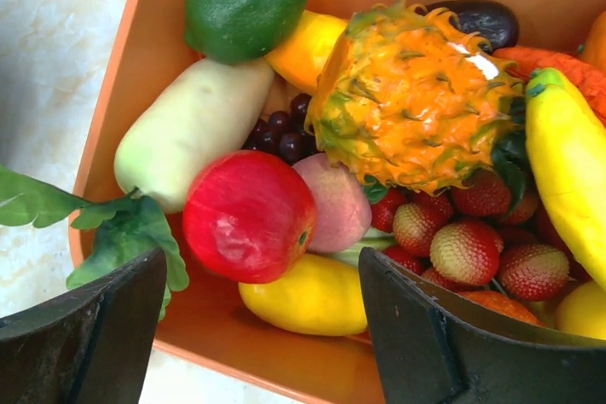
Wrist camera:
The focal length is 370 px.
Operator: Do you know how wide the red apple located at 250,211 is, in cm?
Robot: Best guess: 7.5 cm.
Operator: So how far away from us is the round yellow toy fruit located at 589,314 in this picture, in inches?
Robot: It's 7.4 in away.
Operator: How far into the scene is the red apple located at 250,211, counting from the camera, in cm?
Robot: Estimated at 19.3 cm.
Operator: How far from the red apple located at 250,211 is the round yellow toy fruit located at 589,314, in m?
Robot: roughly 0.183 m
